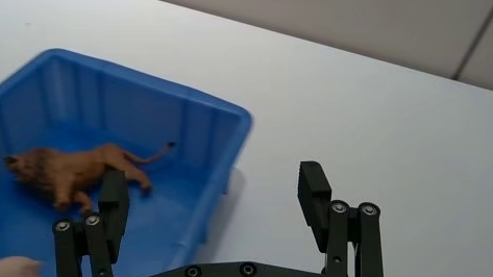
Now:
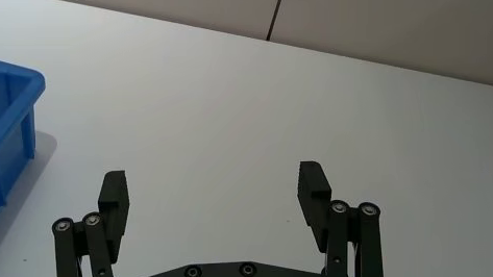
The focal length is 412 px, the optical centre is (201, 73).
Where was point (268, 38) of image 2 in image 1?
[456, 77]
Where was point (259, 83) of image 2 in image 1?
[455, 134]
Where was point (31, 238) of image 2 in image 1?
out of view
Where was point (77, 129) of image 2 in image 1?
[264, 166]
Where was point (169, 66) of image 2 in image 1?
[350, 103]
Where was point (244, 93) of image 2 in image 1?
[439, 143]
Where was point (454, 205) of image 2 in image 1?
out of view
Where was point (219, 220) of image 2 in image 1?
out of view
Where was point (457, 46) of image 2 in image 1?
out of view
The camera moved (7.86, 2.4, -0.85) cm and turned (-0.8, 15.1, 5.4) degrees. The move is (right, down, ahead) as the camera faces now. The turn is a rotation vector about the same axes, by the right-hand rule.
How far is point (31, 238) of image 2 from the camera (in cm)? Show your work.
Match in image 1: out of view, so can't triangulate
Estimated depth ≈ 28.1 cm
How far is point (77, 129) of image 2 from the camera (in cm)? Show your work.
Match in image 1: (264, 166)
Lens distortion: small
Corrected for the turn = (264, 166) rotated by (0.8, -15.1, -5.4) degrees = (163, 158)
Disparity in x = 163 − 77 = 86 px
Pixels from centre = 163 − 201 = -38 px
Depth = (focal length × move right − pixels from centre × move ahead) / disparity = (412 × 7.86 − (-38) × (-0.85)) / 86 = (3238.32 − 32.3) / 86 = 3206.02 / 86 = 37.3 cm
